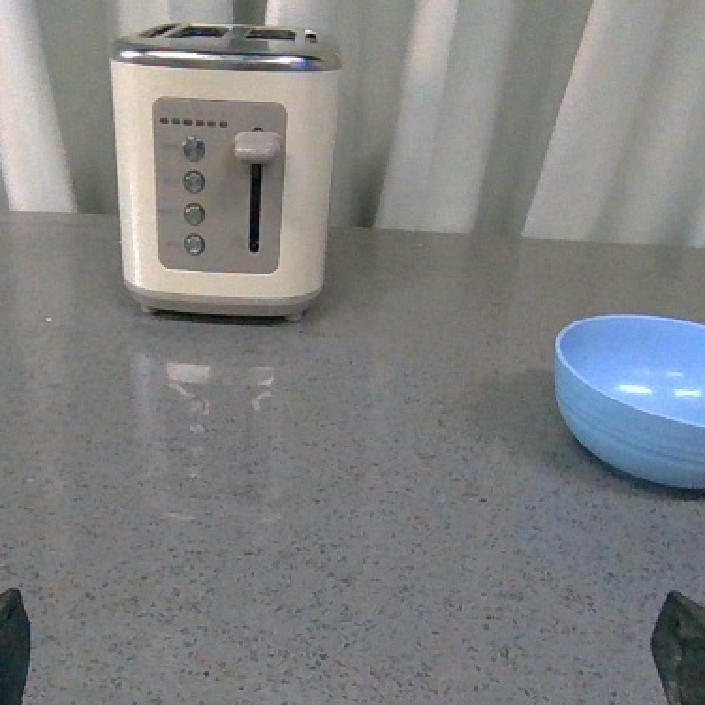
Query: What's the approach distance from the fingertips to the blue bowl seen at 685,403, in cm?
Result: 31.0 centimetres
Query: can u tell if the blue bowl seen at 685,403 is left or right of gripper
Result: right
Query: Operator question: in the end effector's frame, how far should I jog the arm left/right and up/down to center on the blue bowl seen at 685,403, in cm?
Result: 23.4 centimetres right; 11.7 centimetres down
